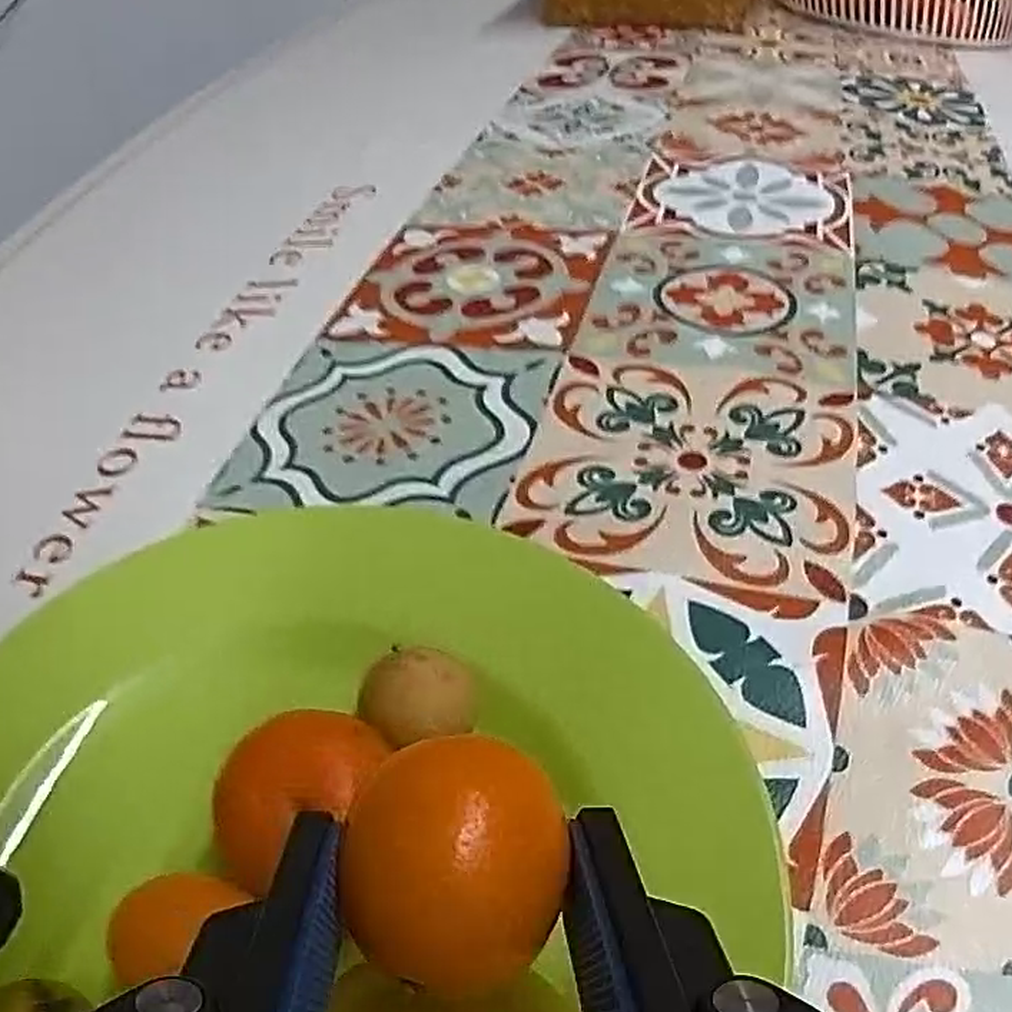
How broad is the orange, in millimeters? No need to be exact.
29
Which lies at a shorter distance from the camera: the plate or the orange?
orange
